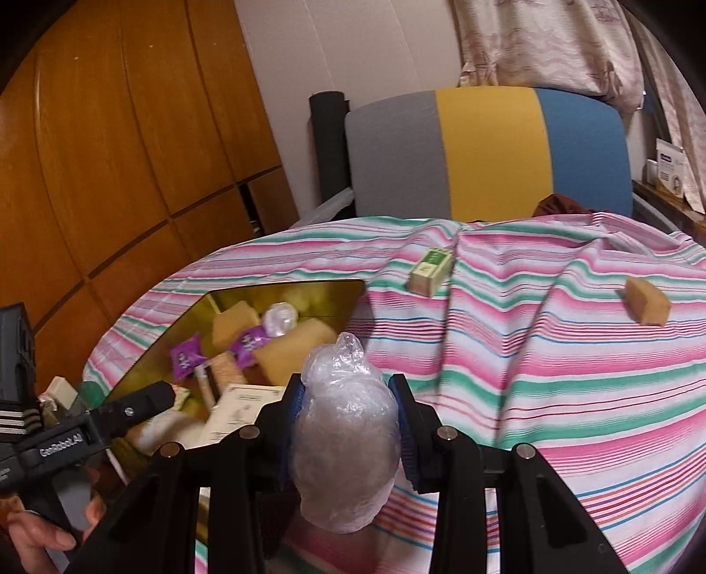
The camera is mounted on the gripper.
distance from camera to the spot at 141,251? (in cm) A rough figure will do.
Answer: 70
By what amount is the spot at 403,180 deeper than the spot at 233,344? (in cm) A rough figure will do.
Answer: 58
Does the spot at 429,464 lie beyond 20 cm of the camera? Write 1 for yes and 0 for no.
Answer: 0
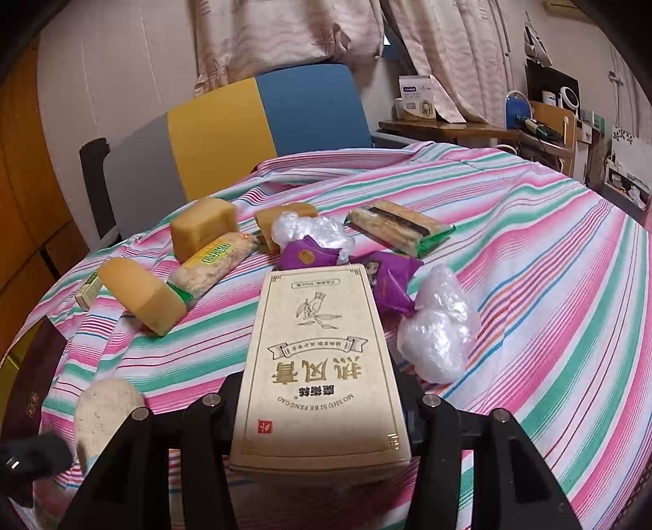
distance from camera to the spot at 425,270? (in cm) A rough figure will do.
Answer: 19
By what amount is the spot at 200,170 deeper than the spot at 436,368? (in cm) A rough figure will do.
Answer: 67
Does the spot at 169,289 lie beyond 22 cm of the camera? Write 1 for yes and 0 for no.
Answer: 0
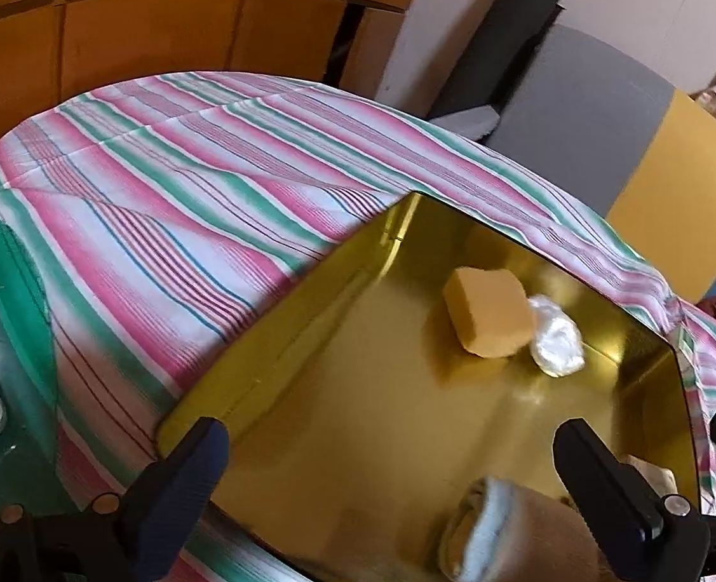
distance from camera to the spot at 215,578? (in cm) A rough figure will do.
Answer: 13
By what amount is the spot at 291,148 deeper than the spot at 305,264? (in cm) A rough figure will do.
Answer: 13
Does the spot at 250,239 lie beyond 13 cm of the camera? Write 1 for yes and 0 for no.
Answer: 1
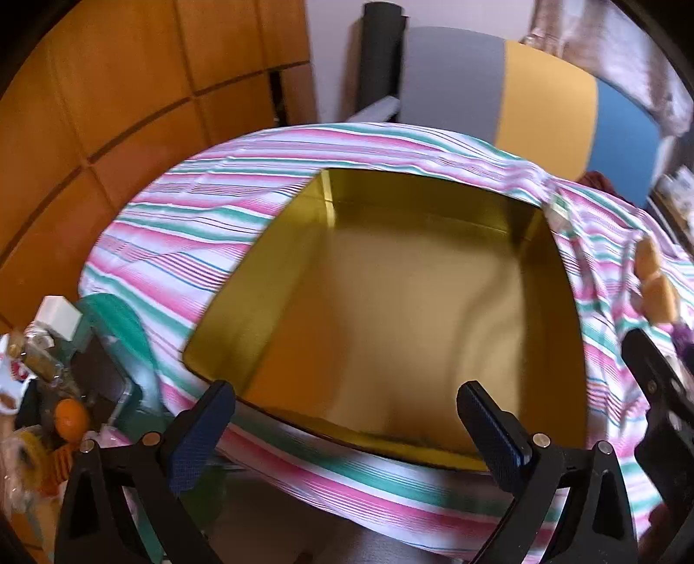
distance from camera to the spot at 486,368? (in cm) A rough figure will do.
Answer: 19
Does the spot at 428,279 lie beyond 10 cm of the camera? Write 1 for yes and 0 for no.
Answer: 1
